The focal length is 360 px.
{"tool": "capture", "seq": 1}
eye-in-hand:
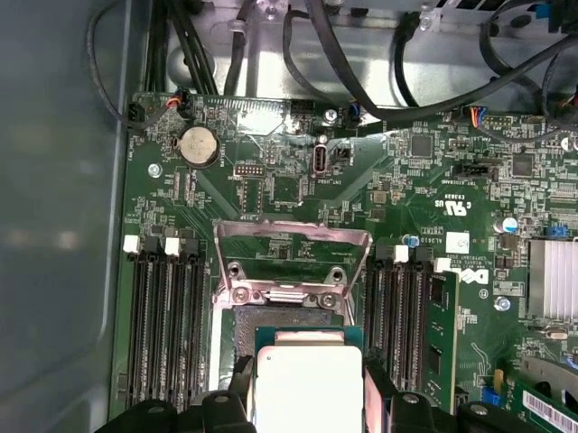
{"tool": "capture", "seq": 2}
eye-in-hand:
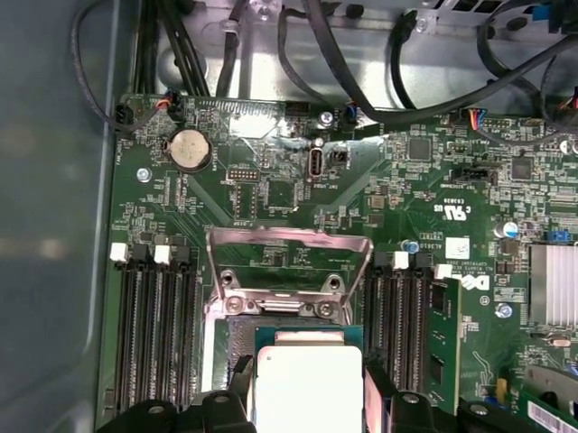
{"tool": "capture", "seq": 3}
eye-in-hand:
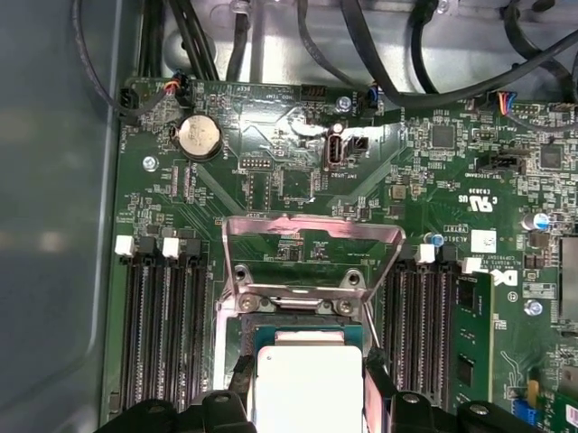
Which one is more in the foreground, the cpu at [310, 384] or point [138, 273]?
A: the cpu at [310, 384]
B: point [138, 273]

A

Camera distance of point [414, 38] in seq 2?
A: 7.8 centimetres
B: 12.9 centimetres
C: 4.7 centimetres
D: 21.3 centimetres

D

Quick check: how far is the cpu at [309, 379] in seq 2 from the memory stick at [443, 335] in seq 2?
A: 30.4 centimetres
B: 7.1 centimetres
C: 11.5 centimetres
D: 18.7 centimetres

B

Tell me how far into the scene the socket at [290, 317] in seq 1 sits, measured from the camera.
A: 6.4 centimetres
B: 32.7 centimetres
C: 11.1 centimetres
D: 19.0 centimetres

D

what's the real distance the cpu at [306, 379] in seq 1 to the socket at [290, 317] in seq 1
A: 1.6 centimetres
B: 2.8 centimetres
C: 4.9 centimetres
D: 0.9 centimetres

C

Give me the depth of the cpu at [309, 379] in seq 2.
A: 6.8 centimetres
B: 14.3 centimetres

B

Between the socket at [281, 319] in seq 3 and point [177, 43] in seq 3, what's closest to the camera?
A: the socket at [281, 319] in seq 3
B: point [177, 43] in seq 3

A

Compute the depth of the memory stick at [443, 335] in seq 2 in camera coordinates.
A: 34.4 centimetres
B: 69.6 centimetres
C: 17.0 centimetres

C

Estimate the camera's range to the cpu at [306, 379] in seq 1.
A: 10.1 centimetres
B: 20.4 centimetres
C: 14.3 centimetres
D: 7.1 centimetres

C

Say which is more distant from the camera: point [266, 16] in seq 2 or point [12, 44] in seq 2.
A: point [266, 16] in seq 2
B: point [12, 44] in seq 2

A

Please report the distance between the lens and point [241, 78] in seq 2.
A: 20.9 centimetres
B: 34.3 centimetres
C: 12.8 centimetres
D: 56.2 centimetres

A

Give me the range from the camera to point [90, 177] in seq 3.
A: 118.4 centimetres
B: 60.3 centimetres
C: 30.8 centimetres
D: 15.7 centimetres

D

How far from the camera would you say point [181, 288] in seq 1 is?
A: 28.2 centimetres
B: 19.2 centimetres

B

